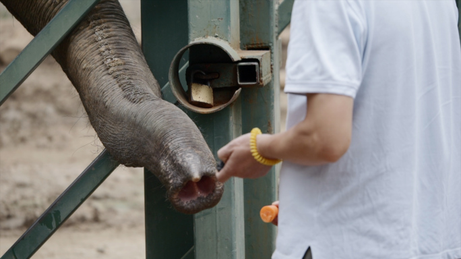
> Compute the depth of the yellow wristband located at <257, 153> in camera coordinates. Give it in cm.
160 centimetres
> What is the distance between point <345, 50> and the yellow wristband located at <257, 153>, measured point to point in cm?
23 centimetres
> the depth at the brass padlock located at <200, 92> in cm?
214 centimetres
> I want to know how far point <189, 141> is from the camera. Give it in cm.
196 centimetres
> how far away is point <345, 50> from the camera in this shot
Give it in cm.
149 centimetres
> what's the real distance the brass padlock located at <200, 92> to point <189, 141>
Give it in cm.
20 centimetres
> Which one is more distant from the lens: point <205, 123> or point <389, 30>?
Point <205, 123>
